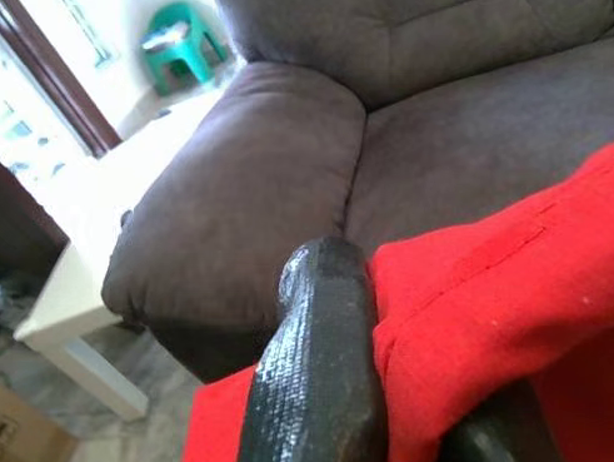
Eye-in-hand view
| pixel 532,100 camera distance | 69 cm |
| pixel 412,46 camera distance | 85 cm |
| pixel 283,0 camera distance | 87 cm |
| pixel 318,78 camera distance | 89 cm |
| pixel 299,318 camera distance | 7 cm |
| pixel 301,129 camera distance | 75 cm |
